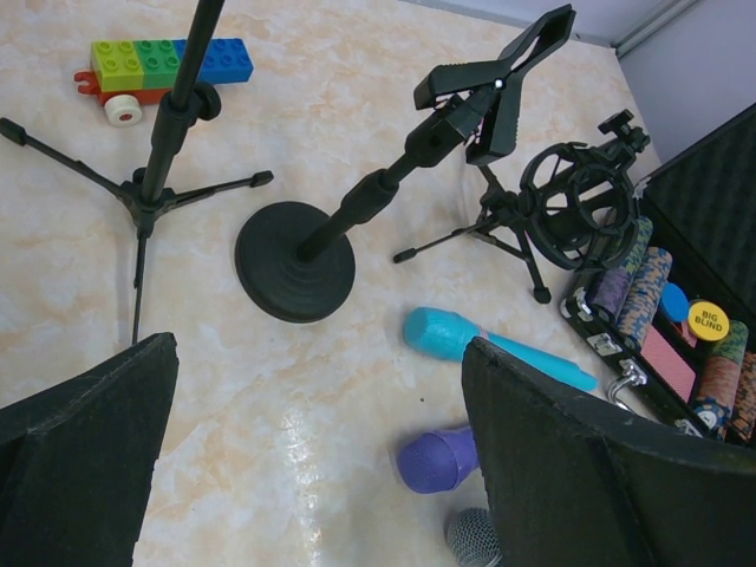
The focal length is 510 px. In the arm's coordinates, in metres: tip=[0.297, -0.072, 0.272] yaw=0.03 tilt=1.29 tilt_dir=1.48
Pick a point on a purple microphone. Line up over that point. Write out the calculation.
Purple microphone: pixel (436, 458)
Spot straight below the gripper: (173, 437)
Error right in the picture ≈ 0.200 m
Error up in the picture ≈ -0.010 m
Picture right, in the arm's axes = (cos(yaw), sin(yaw)) = (cos(0.03), sin(0.03)) = (1.000, 0.030)
Picture up, in the arm's axes = (-sin(yaw), cos(yaw)) = (-0.030, 1.000)
Move = error right × picture right + error up × picture up = 0.200 × (1.000, 0.030) + (-0.010) × (-0.030, 1.000) = (0.200, -0.004) m
Target = tip + move = (0.297, -0.072) + (0.200, -0.004) = (0.497, -0.076) m
Distance to move = √(0.200² + (-0.004)²) = 0.200 m
Lined up before the move (within 0.02 m)? 0.200 ≥ 0.02, so no
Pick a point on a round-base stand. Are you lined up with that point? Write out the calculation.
Round-base stand: pixel (295, 275)
Spot straight below the gripper: (173, 437)
Error right in the picture ≈ 0.085 m
Error up in the picture ≈ 0.135 m
Picture right, in the arm's axes = (cos(yaw), sin(yaw)) = (cos(0.03), sin(0.03)) = (1.000, 0.030)
Picture up, in the arm's axes = (-sin(yaw), cos(yaw)) = (-0.030, 1.000)
Move = error right × picture right + error up × picture up = 0.085 × (1.000, 0.030) + 0.135 × (-0.030, 1.000) = (0.081, 0.138) m
Target = tip + move = (0.297, -0.072) + (0.081, 0.138) = (0.378, 0.066) m
Distance to move = √(0.081² + 0.138²) = 0.160 m
Lined up (within 0.02 m)? 0.160 ≥ 0.02, so no
